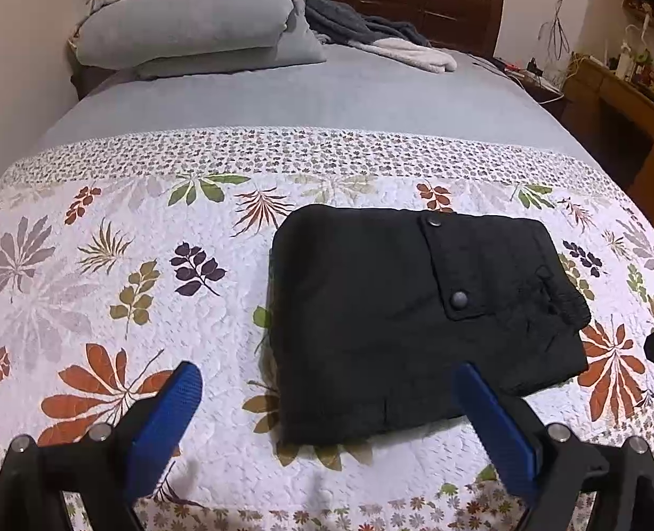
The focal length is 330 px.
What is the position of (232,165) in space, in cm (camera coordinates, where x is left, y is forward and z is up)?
(16.7, 54.3, 17.7)

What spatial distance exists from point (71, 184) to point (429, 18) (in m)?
1.816

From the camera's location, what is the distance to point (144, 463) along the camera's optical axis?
6.4 cm

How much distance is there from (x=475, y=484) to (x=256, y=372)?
0.786ft

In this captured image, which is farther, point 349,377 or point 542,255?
point 542,255

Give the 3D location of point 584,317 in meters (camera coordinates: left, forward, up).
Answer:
(-0.271, 0.264, -0.052)

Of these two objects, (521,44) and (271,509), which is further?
(521,44)

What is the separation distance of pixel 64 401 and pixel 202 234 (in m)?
0.282

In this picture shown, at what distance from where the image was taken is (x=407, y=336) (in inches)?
10.49

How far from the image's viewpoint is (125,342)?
29.8 centimetres

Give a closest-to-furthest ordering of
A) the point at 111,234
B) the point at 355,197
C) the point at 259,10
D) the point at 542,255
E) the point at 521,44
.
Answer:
1. the point at 542,255
2. the point at 111,234
3. the point at 355,197
4. the point at 259,10
5. the point at 521,44

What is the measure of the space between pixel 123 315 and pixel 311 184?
13.68 inches

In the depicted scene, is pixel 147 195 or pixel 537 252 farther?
pixel 147 195

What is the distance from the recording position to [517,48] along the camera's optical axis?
1483 millimetres

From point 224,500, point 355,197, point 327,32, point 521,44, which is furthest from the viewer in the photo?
point 521,44

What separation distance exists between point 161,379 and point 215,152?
17.14 inches

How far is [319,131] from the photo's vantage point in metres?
0.644

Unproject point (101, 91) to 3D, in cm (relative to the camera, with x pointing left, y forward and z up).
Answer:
(78.2, 81.6, 61.1)

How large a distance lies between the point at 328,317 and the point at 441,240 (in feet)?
0.465

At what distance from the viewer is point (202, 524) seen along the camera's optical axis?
19.2cm

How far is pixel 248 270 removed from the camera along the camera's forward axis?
390 mm

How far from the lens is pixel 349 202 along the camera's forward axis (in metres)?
0.503

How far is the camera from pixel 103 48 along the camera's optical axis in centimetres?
67.0
